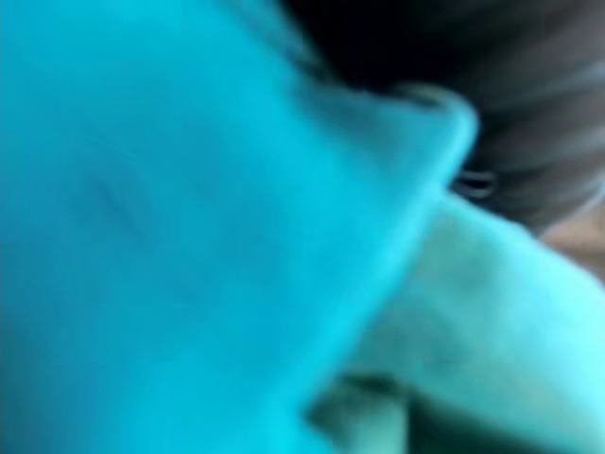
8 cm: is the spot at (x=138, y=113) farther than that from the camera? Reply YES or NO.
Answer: NO.
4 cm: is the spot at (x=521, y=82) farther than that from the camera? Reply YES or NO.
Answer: YES.
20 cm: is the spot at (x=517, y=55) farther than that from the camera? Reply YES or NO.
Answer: NO.
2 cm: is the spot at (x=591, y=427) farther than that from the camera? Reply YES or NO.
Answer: YES.
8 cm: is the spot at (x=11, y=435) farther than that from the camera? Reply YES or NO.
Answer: NO.
